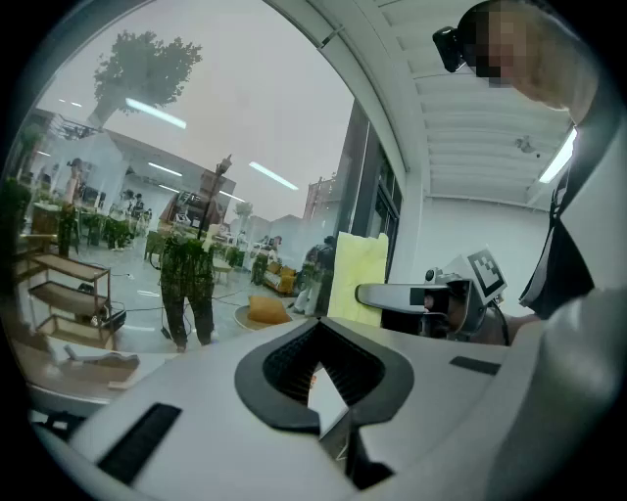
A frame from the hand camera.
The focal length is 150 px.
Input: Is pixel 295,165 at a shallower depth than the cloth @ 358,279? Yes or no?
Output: no
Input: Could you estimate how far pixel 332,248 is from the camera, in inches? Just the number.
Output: 42.9
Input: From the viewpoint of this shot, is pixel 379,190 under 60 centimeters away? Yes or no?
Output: no
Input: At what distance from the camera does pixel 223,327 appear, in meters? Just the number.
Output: 0.547
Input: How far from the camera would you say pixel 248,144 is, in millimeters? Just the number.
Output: 592
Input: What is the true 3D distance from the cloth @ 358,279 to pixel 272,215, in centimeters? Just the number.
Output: 69.5
